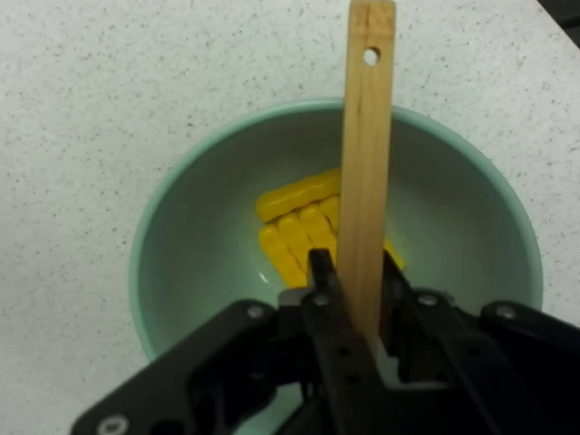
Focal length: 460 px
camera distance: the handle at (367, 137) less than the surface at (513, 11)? Yes
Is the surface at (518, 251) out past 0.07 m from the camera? Yes
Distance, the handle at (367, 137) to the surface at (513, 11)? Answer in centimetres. Just about 14.0 cm.
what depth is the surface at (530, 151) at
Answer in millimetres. Close to 244 mm.
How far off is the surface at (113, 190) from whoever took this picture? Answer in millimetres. About 276 mm from the camera.
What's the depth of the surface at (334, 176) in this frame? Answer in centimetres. Its depth is about 23.2 cm.
